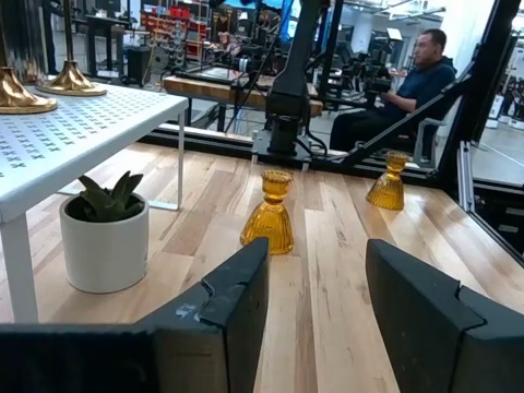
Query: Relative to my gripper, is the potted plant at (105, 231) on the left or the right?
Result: Left, no doubt.
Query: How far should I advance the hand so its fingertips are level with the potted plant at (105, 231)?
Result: 0.186 m from the fingertips.
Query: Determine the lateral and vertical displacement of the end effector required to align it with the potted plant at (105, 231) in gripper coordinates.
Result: Move the gripper 0.174 m to the left and 0.077 m down.
